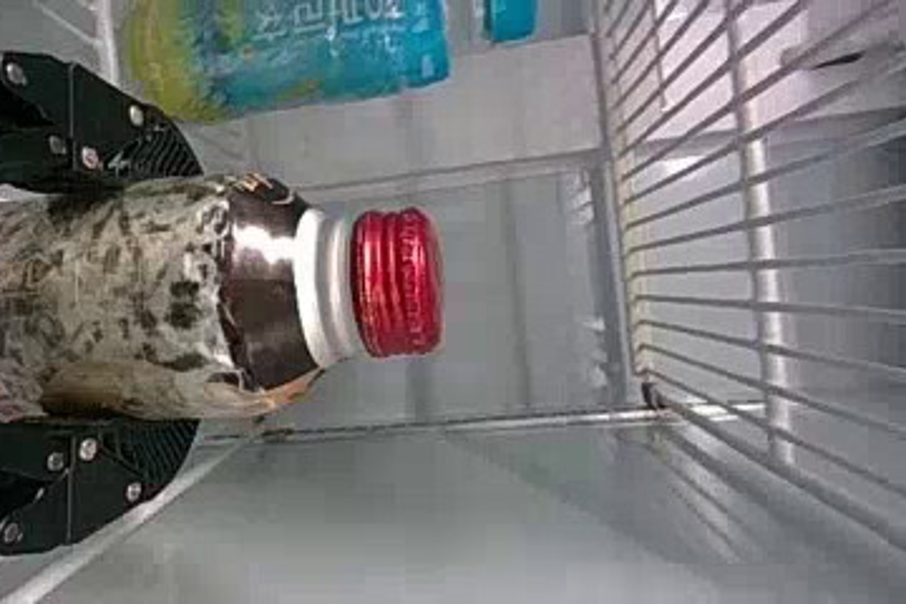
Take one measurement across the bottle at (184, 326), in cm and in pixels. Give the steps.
True size ≈ 6.3 cm
Opposite edges: (180, 180), (188, 416)
Apparent size = √((188 − 180)² + (416 − 180)²) = 236 px
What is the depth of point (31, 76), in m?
0.12
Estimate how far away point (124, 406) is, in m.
0.15
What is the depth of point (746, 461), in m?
0.27
